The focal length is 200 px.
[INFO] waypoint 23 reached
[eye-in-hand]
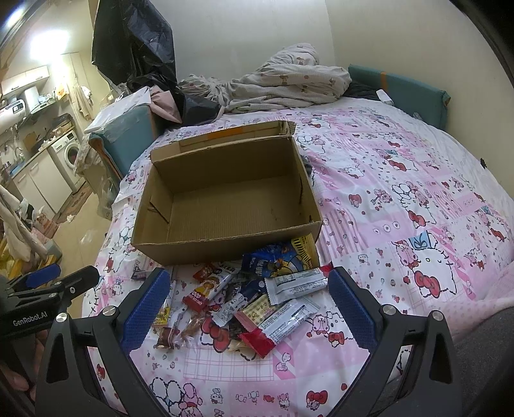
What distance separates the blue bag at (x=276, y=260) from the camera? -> roughly 25.9 centimeters
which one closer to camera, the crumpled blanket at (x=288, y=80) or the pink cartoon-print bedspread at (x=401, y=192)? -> the pink cartoon-print bedspread
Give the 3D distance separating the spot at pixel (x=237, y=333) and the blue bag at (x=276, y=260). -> roughly 11.4 centimeters
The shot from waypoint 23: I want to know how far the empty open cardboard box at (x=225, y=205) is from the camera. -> roughly 39.6 centimeters
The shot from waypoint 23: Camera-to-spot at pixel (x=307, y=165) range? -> roughly 43.9 centimeters
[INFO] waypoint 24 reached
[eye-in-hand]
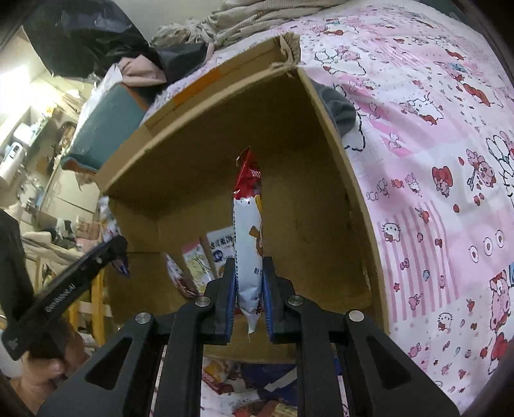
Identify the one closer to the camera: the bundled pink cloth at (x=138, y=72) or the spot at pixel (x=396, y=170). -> the spot at pixel (x=396, y=170)
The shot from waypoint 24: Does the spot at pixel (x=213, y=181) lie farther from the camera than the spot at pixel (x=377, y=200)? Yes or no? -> yes
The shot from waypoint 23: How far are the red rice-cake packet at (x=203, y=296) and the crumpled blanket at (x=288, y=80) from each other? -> roughly 105.6 centimeters
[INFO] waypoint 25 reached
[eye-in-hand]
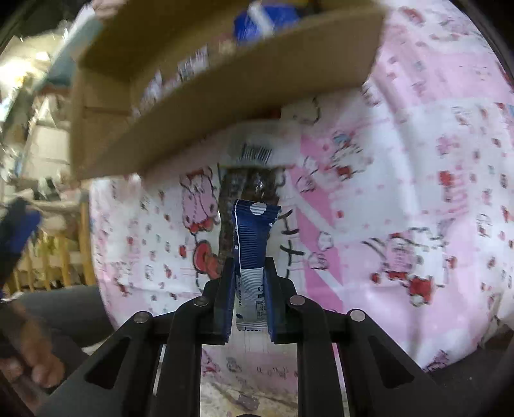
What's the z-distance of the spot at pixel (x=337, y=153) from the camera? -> roughly 12.6 centimeters
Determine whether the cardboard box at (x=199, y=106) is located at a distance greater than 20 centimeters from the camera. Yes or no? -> no
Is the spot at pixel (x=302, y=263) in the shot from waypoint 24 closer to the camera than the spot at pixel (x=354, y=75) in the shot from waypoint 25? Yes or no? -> no
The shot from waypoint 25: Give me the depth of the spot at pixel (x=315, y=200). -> roughly 13.2 centimeters
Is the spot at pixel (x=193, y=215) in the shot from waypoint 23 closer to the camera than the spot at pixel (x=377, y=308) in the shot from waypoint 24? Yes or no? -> no
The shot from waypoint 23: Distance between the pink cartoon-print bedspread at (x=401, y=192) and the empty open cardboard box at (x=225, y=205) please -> roughly 38.7 centimeters
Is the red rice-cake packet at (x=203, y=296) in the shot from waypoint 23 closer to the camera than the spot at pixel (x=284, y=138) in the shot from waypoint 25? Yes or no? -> no
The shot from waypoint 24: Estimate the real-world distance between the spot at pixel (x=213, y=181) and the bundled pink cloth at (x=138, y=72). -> roughly 84.3 centimeters
